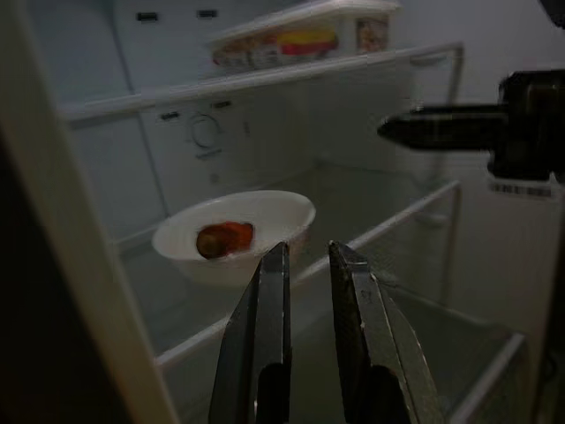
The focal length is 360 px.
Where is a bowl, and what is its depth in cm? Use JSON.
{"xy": [281, 215], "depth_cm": 41.4}
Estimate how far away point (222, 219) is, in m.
0.423
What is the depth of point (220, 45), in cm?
43.7
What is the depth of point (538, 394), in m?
0.552
